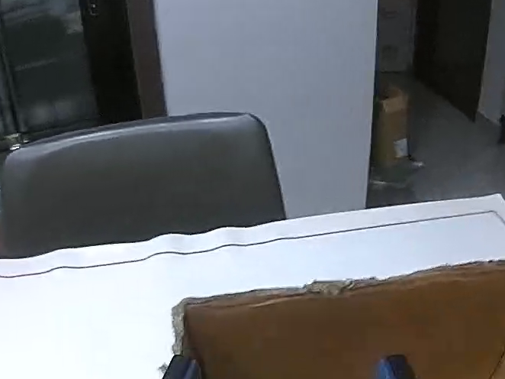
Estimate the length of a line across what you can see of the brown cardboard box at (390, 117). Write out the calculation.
Actual size: about 26.7 cm
Opposite edges: (390, 84), (390, 166)
Apparent size = 166 - 84 = 82 px
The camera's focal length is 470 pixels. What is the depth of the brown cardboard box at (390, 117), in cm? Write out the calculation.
Distance from the camera = focal length * actual size / apparent size = 470 * 26.7 / 82 = 153.0 cm
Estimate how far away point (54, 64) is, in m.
1.161
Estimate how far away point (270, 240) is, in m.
0.545
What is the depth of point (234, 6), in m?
1.085
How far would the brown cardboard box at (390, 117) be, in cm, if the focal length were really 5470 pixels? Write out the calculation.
Distance from the camera = focal length * actual size / apparent size = 5470 * 26.7 / 82 = 1781.1 cm
